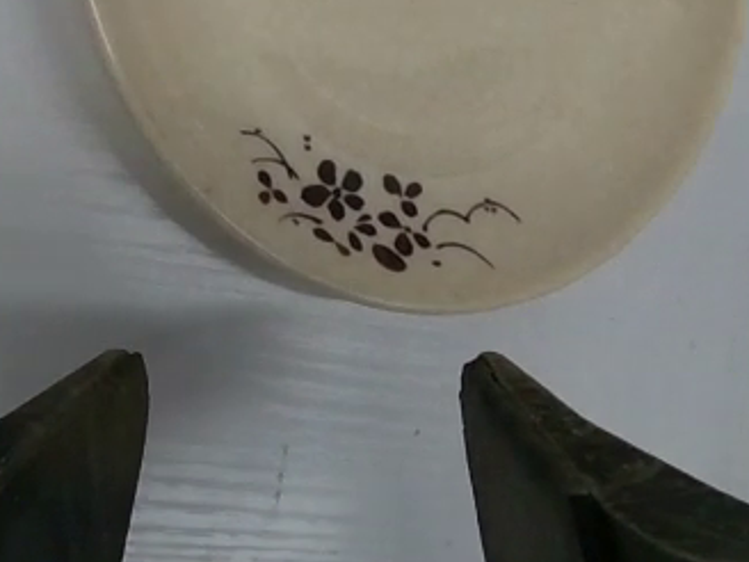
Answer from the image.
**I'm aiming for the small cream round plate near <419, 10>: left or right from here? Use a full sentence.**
In the photo, the small cream round plate near <419, 10> is found to the right of the gripper.

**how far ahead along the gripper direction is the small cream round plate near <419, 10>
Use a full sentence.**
The forward offset of the small cream round plate near <419, 10> from the gripper's fingertips along the tool axis is 8.3 centimetres.

